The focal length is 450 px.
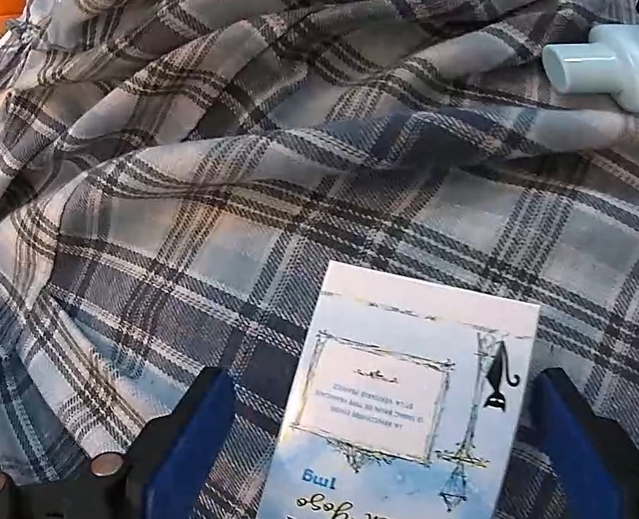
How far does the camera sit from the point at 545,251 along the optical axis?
0.385ft

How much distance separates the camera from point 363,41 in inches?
5.66

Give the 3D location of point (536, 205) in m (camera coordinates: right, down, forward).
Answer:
(0.063, -0.016, 0.121)

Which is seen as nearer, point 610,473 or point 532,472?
point 610,473

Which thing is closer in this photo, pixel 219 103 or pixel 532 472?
pixel 532 472

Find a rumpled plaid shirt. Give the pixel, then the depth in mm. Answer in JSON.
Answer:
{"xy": [310, 50], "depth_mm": 141}

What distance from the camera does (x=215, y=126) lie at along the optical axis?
6.21 inches

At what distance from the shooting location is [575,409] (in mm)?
83

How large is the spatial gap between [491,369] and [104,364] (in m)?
0.120

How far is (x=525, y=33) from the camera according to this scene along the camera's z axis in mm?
131

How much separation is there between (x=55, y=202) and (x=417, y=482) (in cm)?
15.6

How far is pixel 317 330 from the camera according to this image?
0.342ft

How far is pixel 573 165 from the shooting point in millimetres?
119

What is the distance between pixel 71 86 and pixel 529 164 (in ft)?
0.571

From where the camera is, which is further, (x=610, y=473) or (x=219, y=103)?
(x=219, y=103)

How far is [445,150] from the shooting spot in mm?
117

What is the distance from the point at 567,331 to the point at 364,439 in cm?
6.4

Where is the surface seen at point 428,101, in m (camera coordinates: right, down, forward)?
(0.034, -0.051, 0.136)

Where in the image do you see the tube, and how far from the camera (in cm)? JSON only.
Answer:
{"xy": [638, 66], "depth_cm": 10.9}

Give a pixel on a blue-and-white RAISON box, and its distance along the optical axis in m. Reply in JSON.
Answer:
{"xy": [391, 446], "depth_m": 0.092}
